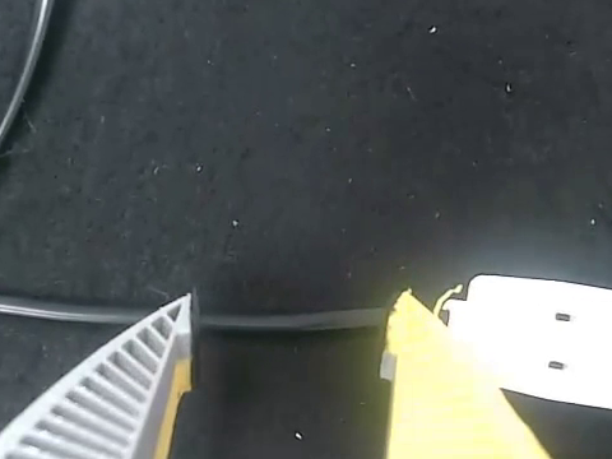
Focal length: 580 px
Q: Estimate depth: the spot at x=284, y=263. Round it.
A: Estimated at 6 inches.
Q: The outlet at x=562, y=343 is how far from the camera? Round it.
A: 6 inches, roughly.
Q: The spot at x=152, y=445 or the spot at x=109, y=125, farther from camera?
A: The spot at x=109, y=125 is farther.
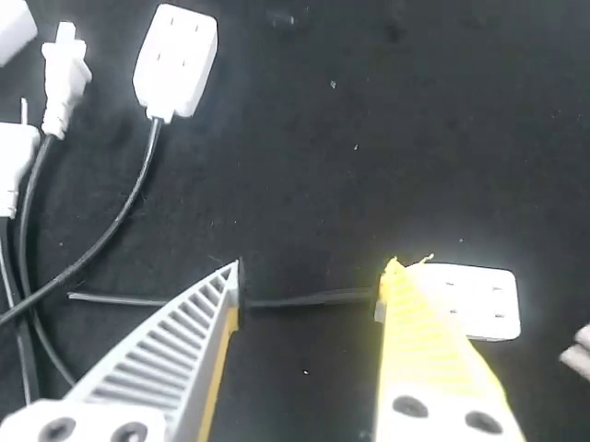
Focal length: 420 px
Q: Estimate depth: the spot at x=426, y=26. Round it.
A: Estimated at 11 inches.
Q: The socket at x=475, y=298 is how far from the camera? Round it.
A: 7 inches, roughly.
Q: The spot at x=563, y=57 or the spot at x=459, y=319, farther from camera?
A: The spot at x=563, y=57 is farther.
